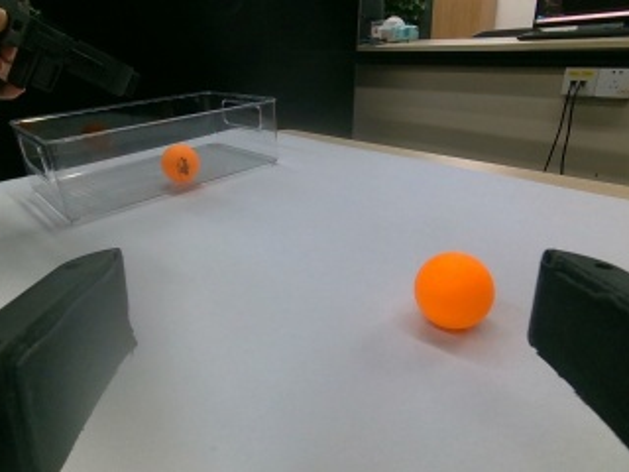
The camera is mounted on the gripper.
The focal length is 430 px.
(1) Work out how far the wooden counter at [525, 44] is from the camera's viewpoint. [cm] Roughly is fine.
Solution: 132
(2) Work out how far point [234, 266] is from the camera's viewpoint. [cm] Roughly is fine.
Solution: 30
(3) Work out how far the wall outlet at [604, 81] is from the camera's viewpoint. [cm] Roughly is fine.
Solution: 123
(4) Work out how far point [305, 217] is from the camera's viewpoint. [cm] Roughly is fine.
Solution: 38
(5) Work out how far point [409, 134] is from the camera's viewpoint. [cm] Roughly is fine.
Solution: 175
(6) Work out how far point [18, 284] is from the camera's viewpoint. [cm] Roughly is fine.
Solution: 29
